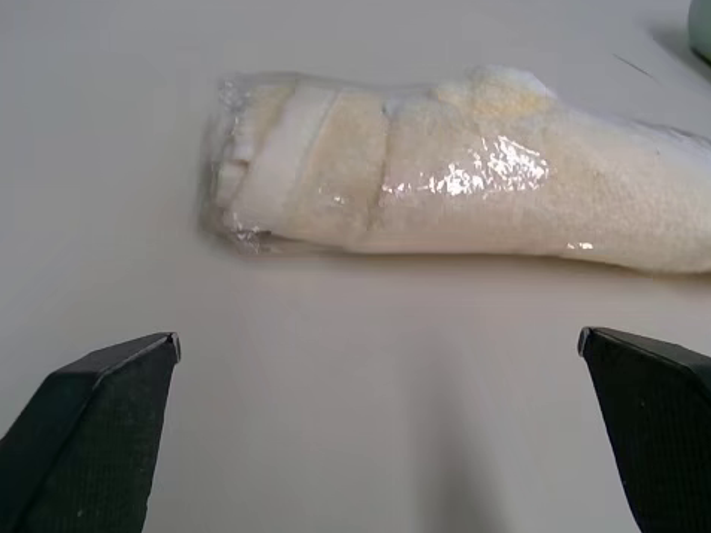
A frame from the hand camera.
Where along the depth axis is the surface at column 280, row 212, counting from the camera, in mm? The distance from the camera to the surface at column 280, row 212 is 175 mm.
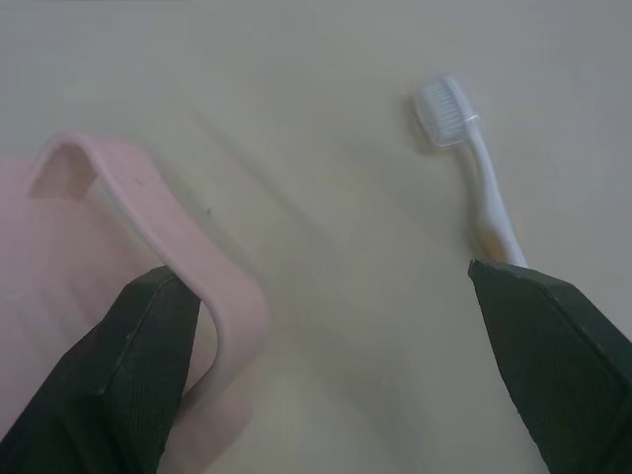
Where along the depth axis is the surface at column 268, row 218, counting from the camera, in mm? The distance from the camera to the surface at column 268, row 218 is 169 mm.
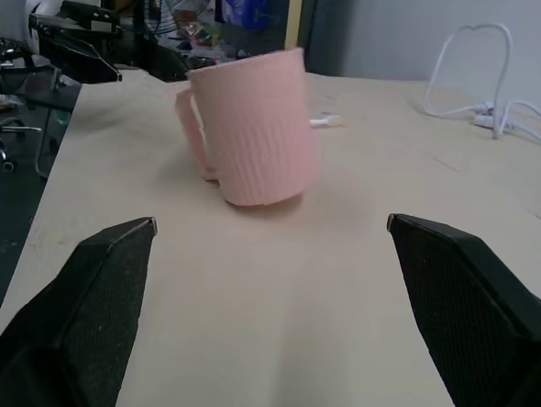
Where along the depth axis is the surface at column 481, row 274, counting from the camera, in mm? The distance from the camera to the surface at column 481, row 274 is 67 mm.
